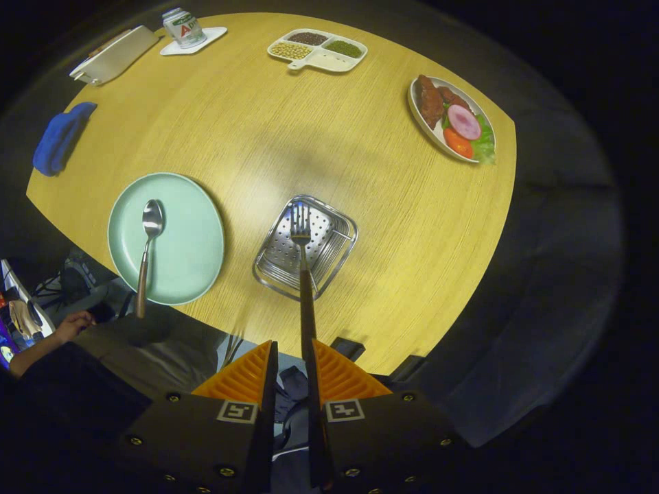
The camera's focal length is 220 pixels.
camera to the spot at (268, 140) distance pls
Roughly is fine. -> Approx. 268mm.
What's the distance from my viewpoint to the spot at (365, 122)? Roughly is fine. -> Approx. 280mm.
If I'm looking through this camera, how far away is the spot at (266, 194)? Roughly is fine. -> Approx. 284mm.
What distance is the spot at (414, 118) from the camera at? Roughly is fine. -> Approx. 286mm.
I'm wondering how far the spot at (266, 194) is from the spot at (165, 143). Roughly is fine. -> Approx. 197mm.
